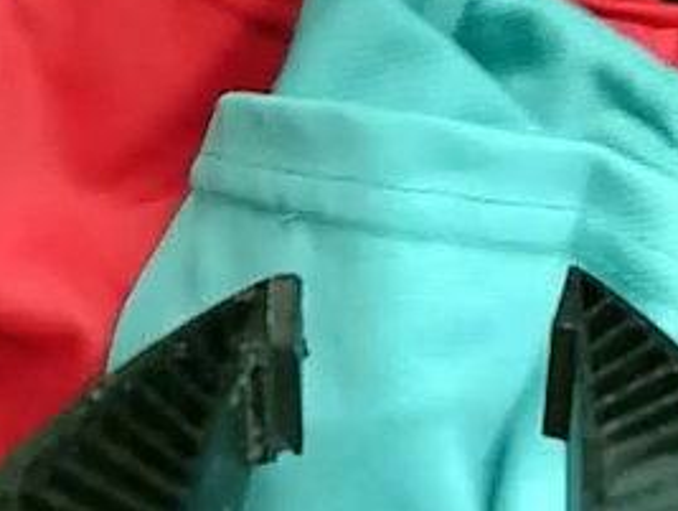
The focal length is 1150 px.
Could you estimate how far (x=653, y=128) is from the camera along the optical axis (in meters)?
0.206

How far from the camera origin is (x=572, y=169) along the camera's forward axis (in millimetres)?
195

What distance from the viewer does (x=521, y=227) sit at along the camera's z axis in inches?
7.67

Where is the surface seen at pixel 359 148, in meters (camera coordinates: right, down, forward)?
(0.003, -0.018, 0.194)

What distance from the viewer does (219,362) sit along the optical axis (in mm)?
122

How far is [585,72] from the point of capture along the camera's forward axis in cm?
20.6

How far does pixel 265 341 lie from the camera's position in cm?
12.6

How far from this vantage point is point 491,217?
0.194m

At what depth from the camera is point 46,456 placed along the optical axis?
0.338 ft

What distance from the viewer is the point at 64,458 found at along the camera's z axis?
0.338ft
